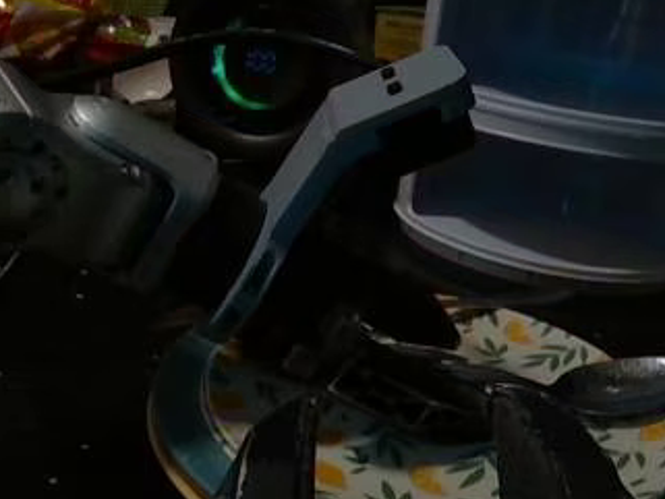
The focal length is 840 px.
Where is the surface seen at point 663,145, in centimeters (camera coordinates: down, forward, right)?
(-6.2, 49.9, 19.9)

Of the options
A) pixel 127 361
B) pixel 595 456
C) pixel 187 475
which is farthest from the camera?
pixel 127 361

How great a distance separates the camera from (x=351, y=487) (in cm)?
27.0

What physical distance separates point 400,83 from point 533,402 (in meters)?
0.19

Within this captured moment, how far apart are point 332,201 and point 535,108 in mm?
270

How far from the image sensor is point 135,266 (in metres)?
0.28

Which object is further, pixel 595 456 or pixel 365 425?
pixel 365 425

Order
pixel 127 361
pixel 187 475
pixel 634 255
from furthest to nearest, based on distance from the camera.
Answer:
pixel 634 255 > pixel 127 361 > pixel 187 475

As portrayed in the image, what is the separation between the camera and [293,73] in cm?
62.4

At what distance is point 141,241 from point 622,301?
34.4 centimetres

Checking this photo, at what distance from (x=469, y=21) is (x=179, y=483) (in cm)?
38.3

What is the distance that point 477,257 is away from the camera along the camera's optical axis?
0.54 metres

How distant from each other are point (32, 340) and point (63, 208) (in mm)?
135

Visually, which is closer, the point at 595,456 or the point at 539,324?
the point at 595,456

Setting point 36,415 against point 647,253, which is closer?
point 36,415

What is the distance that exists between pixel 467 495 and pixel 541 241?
299 mm

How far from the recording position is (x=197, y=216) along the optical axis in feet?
0.90

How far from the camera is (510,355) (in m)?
0.38

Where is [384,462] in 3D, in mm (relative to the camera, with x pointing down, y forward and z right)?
(75, 289, 18)

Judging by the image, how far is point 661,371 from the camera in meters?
0.33

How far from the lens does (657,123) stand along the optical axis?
0.50 meters

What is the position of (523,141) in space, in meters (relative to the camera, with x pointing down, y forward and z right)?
(-0.068, 0.526, 0.120)

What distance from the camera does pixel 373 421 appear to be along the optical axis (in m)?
0.31
